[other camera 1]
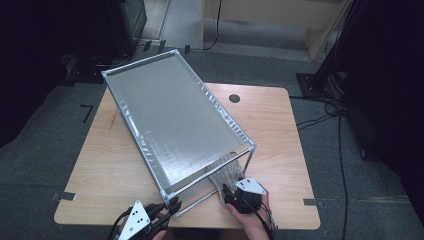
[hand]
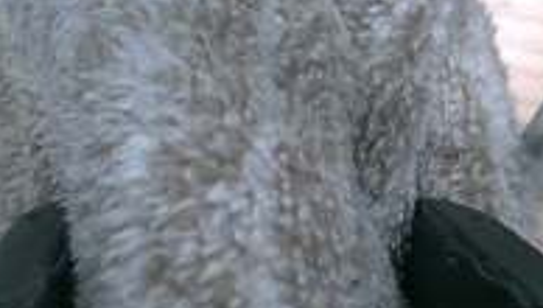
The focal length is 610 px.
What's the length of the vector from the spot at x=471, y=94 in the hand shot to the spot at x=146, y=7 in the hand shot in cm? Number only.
5.8
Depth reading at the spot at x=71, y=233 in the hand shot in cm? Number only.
8.2
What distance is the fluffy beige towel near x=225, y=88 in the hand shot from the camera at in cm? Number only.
8.7
